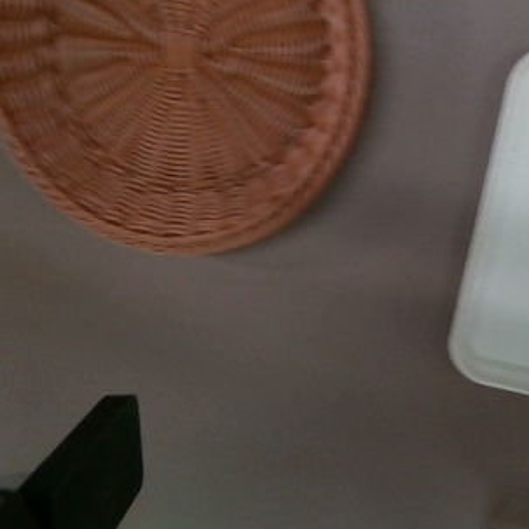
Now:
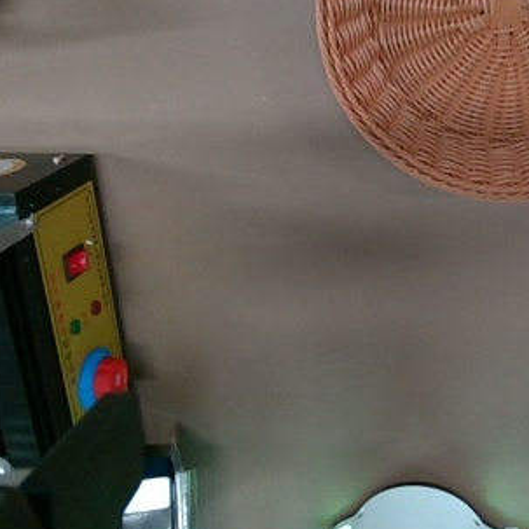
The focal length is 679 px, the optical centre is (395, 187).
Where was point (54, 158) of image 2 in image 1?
out of view
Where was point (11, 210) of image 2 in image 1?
out of view
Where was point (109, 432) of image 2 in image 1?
on the gripper
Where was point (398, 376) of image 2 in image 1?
[33, 417]
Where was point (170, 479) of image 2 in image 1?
out of view
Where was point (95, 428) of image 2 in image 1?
on the gripper
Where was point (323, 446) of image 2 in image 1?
out of view
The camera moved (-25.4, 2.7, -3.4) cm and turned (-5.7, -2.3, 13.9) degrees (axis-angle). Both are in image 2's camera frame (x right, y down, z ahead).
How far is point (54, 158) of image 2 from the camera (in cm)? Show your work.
Same point in image 1: out of view, so can't triangulate
Estimated depth ≈ 61.8 cm
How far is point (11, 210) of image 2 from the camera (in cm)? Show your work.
Same point in image 1: out of view, so can't triangulate
Estimated depth ≈ 53.0 cm
